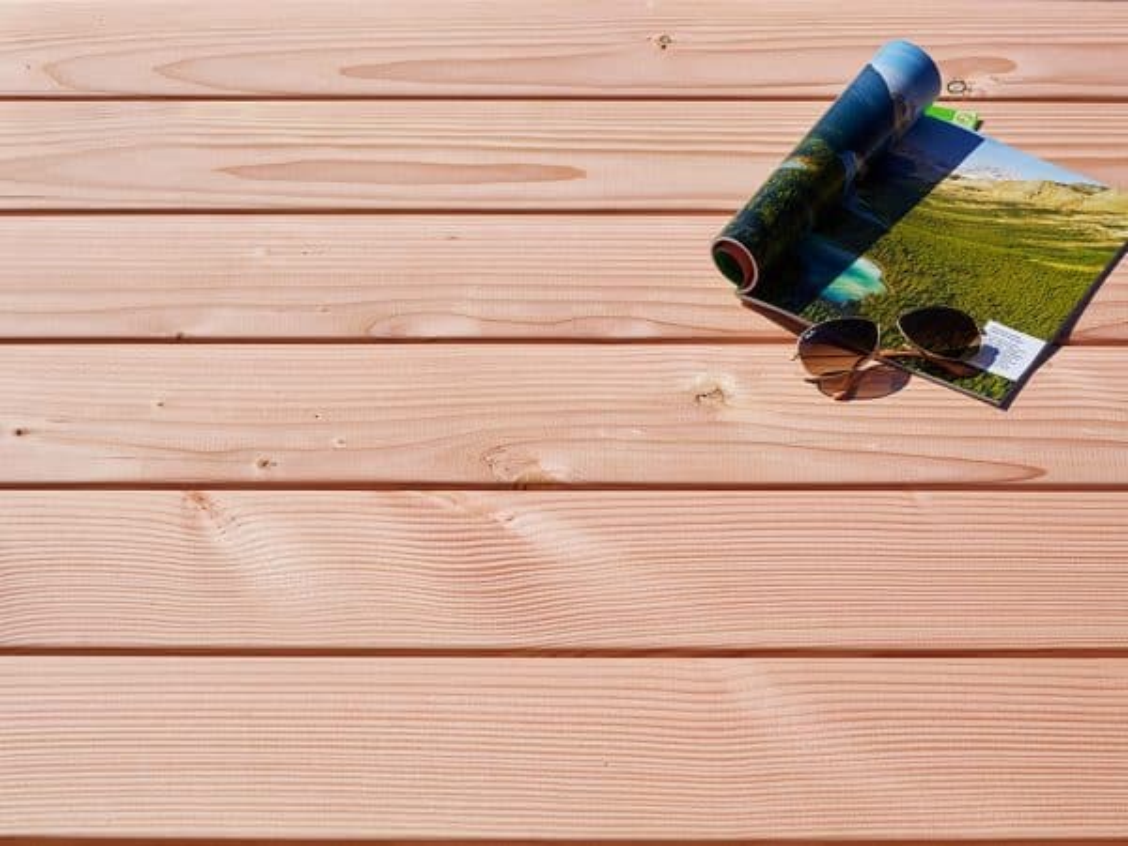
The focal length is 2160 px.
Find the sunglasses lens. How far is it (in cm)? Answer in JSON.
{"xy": [837, 344], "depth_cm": 154.1}
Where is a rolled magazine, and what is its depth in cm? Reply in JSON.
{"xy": [924, 226], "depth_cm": 160.8}
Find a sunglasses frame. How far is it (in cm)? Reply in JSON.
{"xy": [890, 354], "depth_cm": 153.9}
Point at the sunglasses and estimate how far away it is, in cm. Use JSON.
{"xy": [863, 346], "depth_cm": 153.8}
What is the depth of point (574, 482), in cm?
149.0
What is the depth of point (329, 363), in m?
1.555
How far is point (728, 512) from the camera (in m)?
1.474
